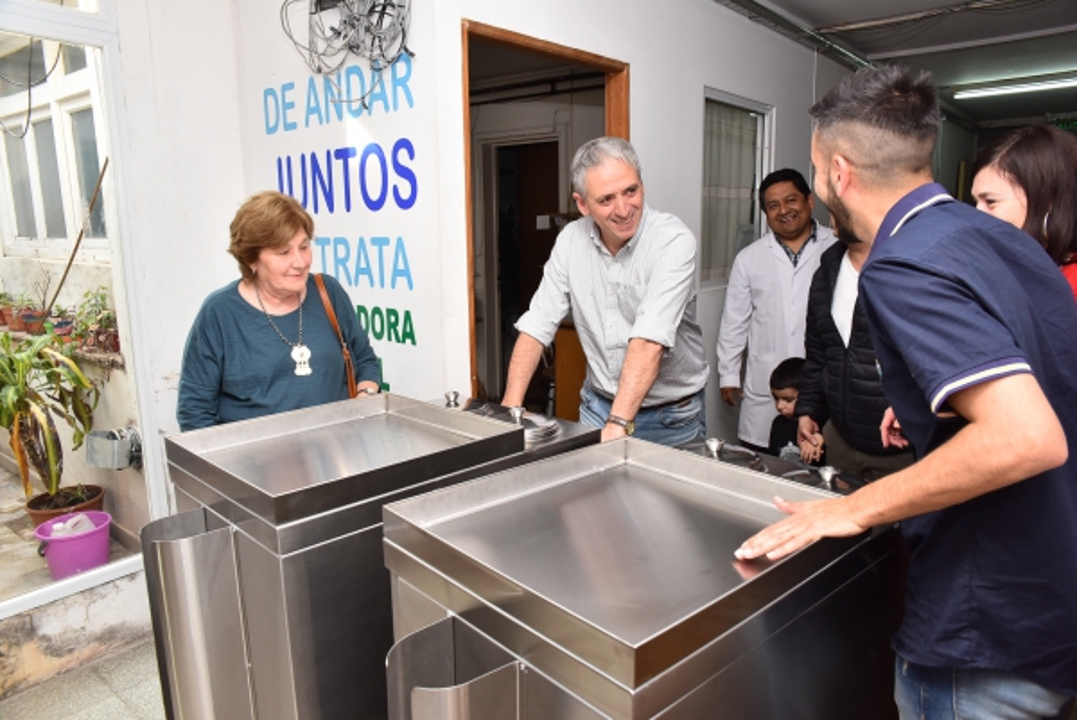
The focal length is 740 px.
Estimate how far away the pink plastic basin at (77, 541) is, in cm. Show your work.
Endpoints: (39, 549), (111, 525)
Physical size ~ 26.8 cm
Size in the image = sqrt((111 - 39)**2 + (549 - 525)**2) = 76 px
Distance = focal length * physical size / size in the image = 740 * 26.8 / 76 = 260.9 cm
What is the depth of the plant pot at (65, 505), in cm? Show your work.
Endpoints: (27, 513), (104, 493)
Physical size ~ 29.5 cm
Size in the image = sqrt((104 - 27)**2 + (513 - 493)**2) = 80 px
Distance = focal length * physical size / size in the image = 740 * 29.5 / 80 = 272.9 cm
